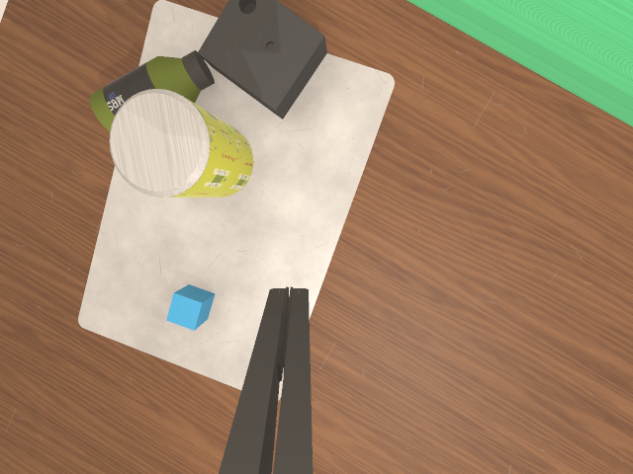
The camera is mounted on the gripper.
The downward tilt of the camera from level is 81 deg.
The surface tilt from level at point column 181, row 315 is 0 deg.
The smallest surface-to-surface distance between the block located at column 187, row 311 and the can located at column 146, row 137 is 10.1 cm.
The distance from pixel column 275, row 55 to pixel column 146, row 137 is 13.4 cm.
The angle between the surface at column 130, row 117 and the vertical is 90 deg.
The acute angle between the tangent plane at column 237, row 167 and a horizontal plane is 90 deg.
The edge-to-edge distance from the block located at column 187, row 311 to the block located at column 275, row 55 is 19.8 cm.
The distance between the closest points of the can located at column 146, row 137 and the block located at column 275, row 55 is 3.5 cm.
